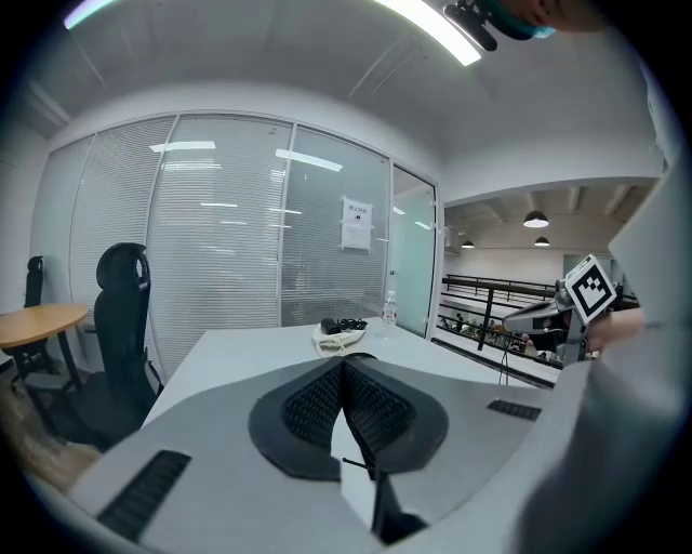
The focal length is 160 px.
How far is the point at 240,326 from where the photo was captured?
112.1 centimetres

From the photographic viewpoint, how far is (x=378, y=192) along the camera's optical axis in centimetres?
158.7

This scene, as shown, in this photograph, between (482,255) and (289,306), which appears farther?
(482,255)

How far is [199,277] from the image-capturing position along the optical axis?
0.962 meters

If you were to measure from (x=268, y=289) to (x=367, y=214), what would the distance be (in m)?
1.133

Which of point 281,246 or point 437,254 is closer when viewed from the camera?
point 281,246

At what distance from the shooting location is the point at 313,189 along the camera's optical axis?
1280mm

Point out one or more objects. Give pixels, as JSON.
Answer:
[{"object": "cord", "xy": [358, 464]}]

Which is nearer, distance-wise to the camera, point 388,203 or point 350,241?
point 350,241

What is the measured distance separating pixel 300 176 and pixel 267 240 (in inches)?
23.90

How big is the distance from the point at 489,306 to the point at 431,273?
89.1 cm

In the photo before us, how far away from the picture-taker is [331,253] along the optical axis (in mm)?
1410

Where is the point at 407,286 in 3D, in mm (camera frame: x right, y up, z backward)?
(855, -113, -2094)

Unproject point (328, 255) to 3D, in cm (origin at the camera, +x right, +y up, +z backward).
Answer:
(-13.1, 19.1, -140.1)

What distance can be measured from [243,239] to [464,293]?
11.448ft

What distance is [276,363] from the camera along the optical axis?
0.488 meters

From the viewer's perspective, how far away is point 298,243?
1277mm

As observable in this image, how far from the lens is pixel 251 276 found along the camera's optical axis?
113.5cm
